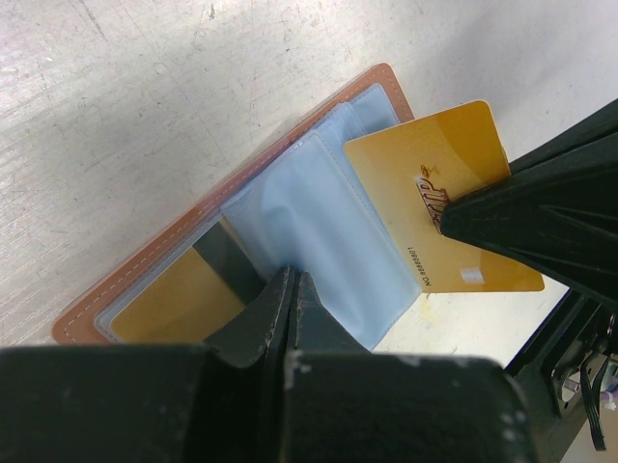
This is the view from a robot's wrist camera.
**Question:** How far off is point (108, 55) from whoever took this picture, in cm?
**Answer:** 11.1 cm

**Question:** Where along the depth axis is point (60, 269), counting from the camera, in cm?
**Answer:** 11.4 cm

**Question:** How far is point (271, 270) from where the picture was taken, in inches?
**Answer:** 5.8 in

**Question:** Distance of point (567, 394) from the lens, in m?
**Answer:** 0.307 m

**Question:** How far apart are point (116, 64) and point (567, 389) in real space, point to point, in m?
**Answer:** 0.374 m

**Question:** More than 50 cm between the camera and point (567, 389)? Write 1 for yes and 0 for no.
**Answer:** 0

